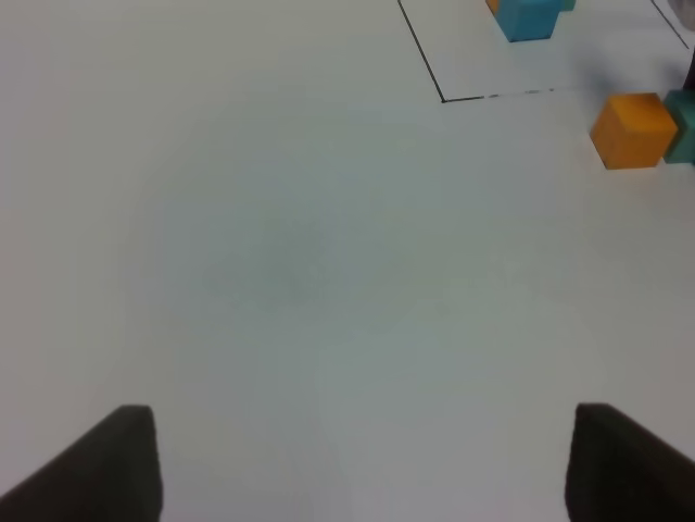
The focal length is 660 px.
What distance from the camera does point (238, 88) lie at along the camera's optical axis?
20.81 inches

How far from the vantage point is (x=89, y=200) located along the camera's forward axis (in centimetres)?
44.9

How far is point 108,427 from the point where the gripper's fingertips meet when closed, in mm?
46

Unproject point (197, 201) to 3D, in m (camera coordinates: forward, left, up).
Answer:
(0.455, 0.108, 0.044)

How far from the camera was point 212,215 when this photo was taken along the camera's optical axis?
0.448 meters

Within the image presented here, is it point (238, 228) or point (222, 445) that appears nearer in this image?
point (222, 445)

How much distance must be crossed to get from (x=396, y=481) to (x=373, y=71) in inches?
13.53

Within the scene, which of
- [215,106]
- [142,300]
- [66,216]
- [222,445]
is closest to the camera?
[222,445]

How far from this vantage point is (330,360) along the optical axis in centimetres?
38.7

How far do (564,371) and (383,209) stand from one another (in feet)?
0.527

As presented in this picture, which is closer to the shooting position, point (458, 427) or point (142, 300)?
point (458, 427)

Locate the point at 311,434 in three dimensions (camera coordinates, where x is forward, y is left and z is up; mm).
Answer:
(359, 23, -92)

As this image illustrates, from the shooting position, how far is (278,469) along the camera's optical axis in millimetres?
346

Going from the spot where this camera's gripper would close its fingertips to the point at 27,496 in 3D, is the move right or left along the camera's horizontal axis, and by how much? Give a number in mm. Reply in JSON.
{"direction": "left", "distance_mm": 49}

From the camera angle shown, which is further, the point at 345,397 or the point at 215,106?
the point at 215,106

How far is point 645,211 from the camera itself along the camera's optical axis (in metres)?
0.475

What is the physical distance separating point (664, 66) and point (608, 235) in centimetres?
21.6

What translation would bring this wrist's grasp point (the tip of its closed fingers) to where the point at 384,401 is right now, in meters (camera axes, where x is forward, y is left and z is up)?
(0.249, -0.015, -0.047)

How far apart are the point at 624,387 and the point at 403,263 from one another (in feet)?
0.499

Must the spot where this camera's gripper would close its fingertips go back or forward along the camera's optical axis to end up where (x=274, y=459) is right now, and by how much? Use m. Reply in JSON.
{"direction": "forward", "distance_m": 0.226}

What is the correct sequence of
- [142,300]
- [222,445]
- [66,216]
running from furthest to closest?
[66,216], [142,300], [222,445]

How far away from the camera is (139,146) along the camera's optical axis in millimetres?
483

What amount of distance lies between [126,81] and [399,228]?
0.254 meters

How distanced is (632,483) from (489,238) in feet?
1.183

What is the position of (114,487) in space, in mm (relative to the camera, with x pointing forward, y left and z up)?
(107, 39, -36)

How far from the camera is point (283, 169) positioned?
47.9 cm

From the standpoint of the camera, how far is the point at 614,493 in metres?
0.099
